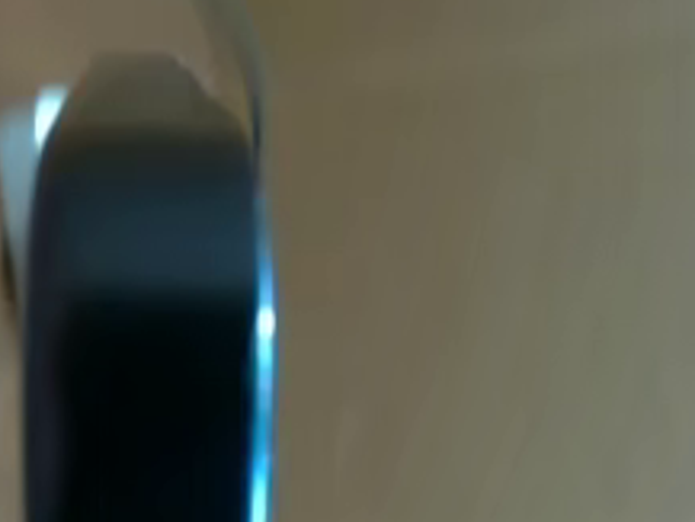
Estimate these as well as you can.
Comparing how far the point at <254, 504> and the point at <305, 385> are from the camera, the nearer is the point at <254, 504>.
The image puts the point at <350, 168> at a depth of 34.3 inches.
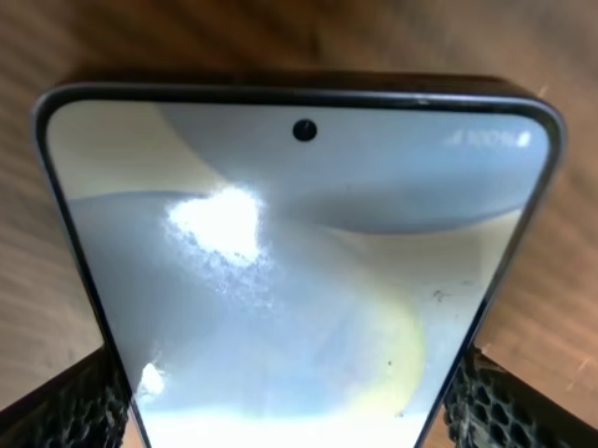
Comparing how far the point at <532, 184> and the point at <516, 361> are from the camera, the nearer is the point at <532, 184>.
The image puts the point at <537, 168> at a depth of 2.5 inches.
